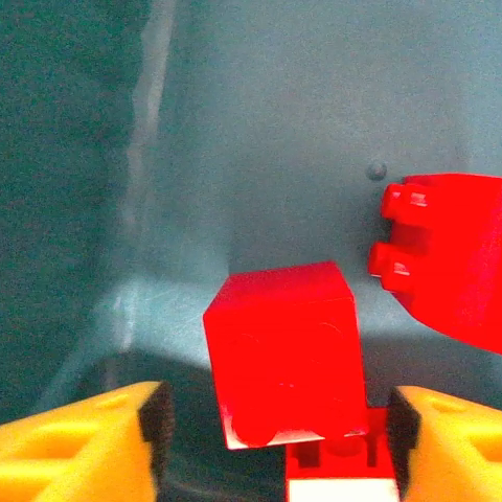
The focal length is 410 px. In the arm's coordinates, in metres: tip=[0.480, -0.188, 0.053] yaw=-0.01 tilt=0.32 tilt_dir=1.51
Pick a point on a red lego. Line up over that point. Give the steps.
Red lego: pixel (281, 324)
Where the gripper would land: (280, 404)
Offset right in the image ≈ 0.000 m
Offset up in the image ≈ 0.022 m
Image right, in the arm's axes = (cos(yaw), sin(yaw)) = (cos(-0.01), sin(-0.01)) = (1.000, -0.010)
Image up, in the arm's axes = (-sin(yaw), cos(yaw)) = (0.010, 1.000)
Move = offset right × image right + offset up × image up = 0.000 × (1.000, -0.010) + 0.022 × (0.010, 1.000) = (0.000, 0.022) m
Target = tip + move = (0.480, -0.188) + (0.000, 0.022) = (0.480, -0.166) m
Distance to move = √(0.000² + 0.022²) = 0.022 m
Already lined up (within 0.02 m)? 0.022 ≥ 0.02, so no
